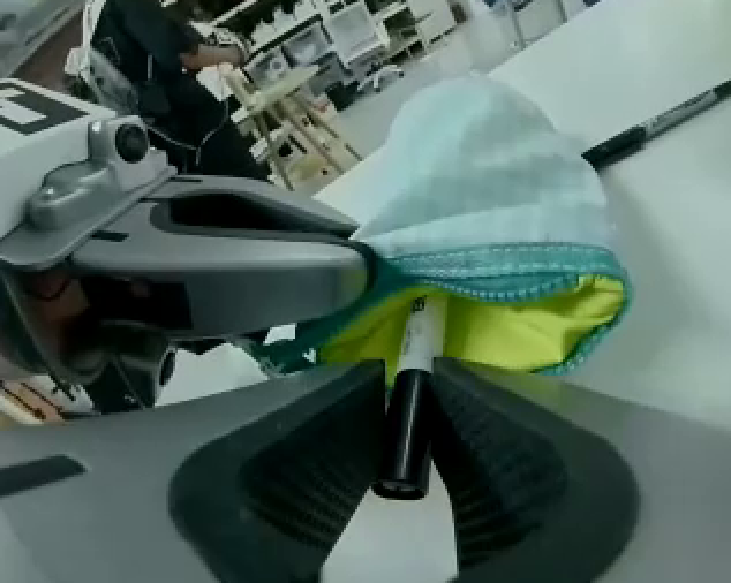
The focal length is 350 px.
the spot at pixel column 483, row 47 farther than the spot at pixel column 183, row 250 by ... 2468 millimetres
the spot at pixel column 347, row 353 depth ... 157 millimetres
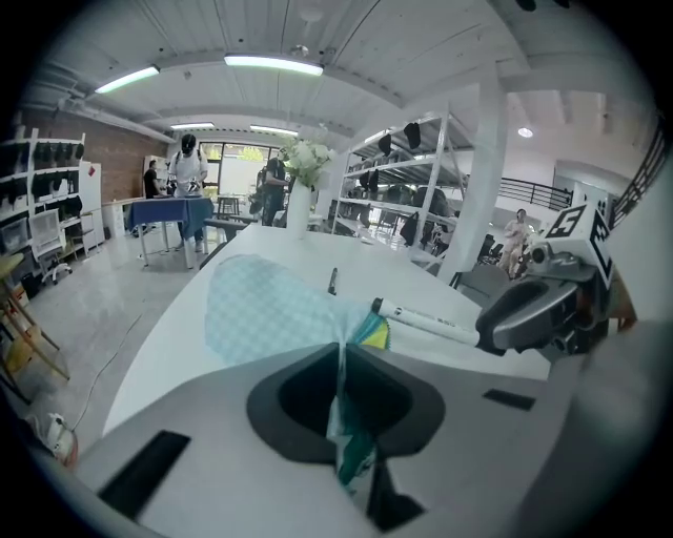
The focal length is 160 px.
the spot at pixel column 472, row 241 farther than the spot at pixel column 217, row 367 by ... 1027 millimetres
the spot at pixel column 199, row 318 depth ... 148 millimetres
